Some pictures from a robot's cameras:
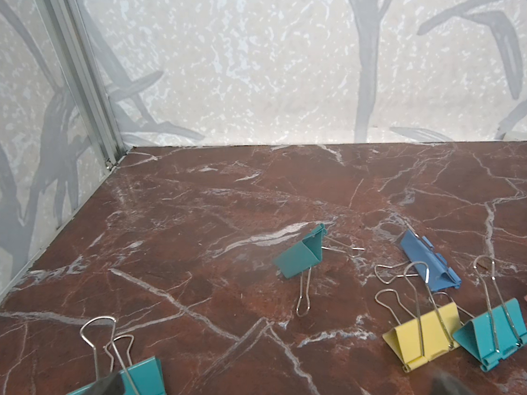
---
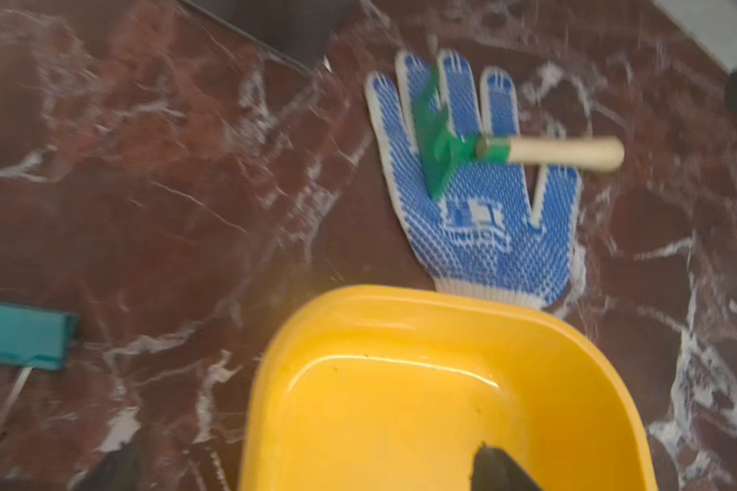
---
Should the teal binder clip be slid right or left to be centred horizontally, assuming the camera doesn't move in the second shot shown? Right.
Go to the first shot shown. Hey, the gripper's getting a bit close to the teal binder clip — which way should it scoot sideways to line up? Right.
